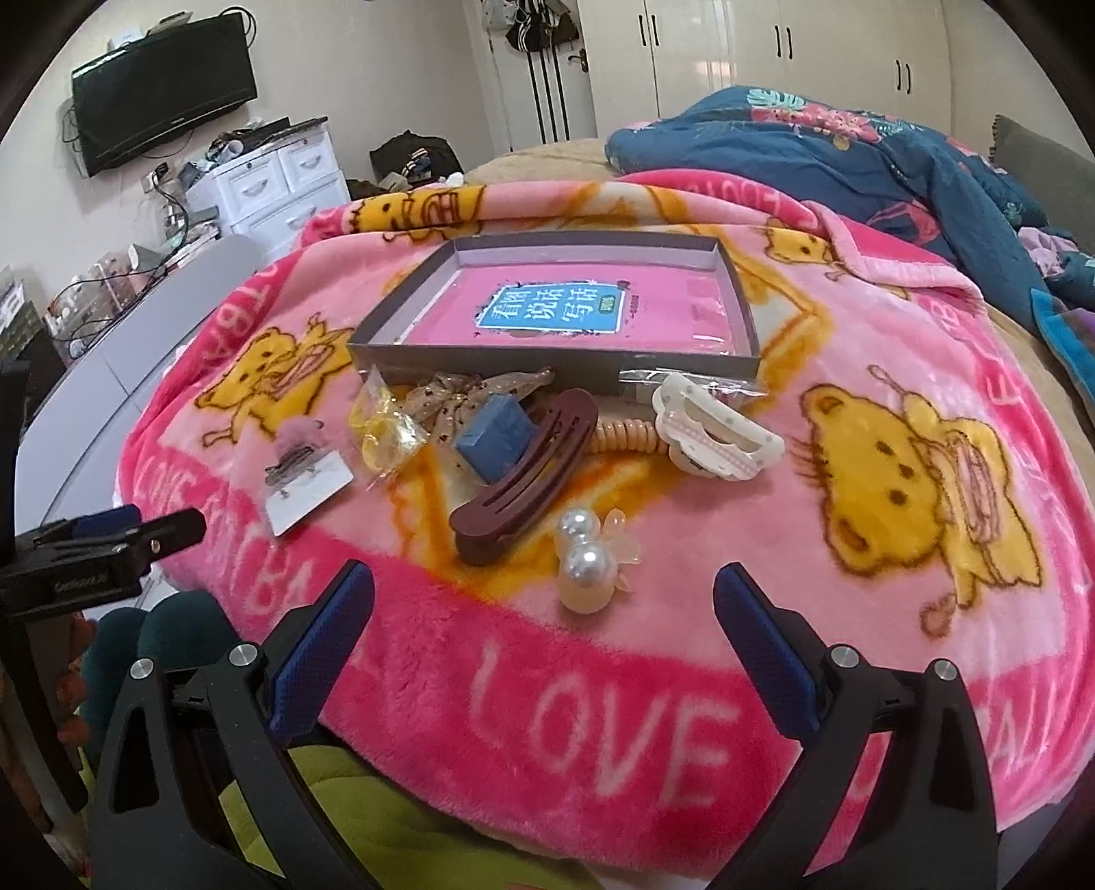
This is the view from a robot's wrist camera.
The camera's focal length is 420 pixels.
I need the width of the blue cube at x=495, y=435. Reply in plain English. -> The width across the blue cube at x=495, y=435 works out to 1.7 inches.
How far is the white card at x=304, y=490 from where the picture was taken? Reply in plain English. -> Seen from the camera, the white card at x=304, y=490 lies at a depth of 9.4 inches.
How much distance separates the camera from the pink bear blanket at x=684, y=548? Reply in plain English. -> In this image, the depth of the pink bear blanket at x=684, y=548 is roughly 7.7 inches.
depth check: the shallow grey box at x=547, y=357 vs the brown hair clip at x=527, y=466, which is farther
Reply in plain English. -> Checking the shallow grey box at x=547, y=357 against the brown hair clip at x=527, y=466, the farther from the camera turns out to be the shallow grey box.
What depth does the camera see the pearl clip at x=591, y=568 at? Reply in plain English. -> The pearl clip at x=591, y=568 lies at roughly 6.6 inches from the camera.
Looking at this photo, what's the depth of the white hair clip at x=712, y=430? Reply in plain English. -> From the lens, the white hair clip at x=712, y=430 is about 8.1 inches away.
